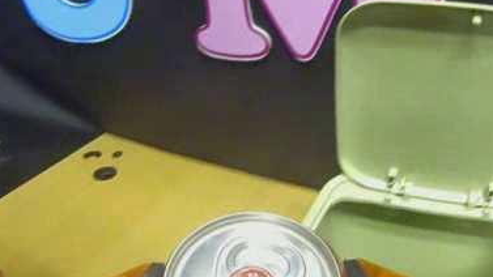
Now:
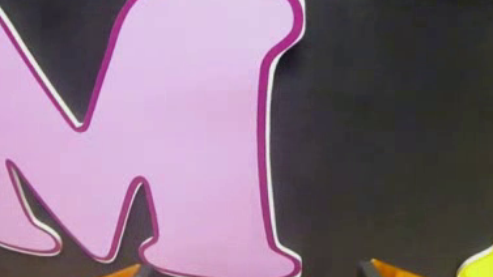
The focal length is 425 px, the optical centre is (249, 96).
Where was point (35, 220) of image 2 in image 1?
[253, 24]
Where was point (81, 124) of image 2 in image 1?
out of view
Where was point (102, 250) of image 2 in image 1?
[305, 47]
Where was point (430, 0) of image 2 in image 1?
out of view
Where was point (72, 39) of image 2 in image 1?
out of view
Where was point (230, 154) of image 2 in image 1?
out of view
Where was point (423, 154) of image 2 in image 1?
out of view
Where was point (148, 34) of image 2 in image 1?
out of view
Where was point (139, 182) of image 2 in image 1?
out of view
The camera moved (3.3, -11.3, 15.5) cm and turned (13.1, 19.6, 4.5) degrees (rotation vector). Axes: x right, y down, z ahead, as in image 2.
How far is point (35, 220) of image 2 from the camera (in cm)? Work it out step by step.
Same point in image 1: (253, 24)
Lens distortion: too large to triangulate
Estimated depth ~ 37.7 cm
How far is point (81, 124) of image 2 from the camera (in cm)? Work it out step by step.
Same point in image 1: out of view, so can't triangulate
Estimated depth ~ 31.8 cm
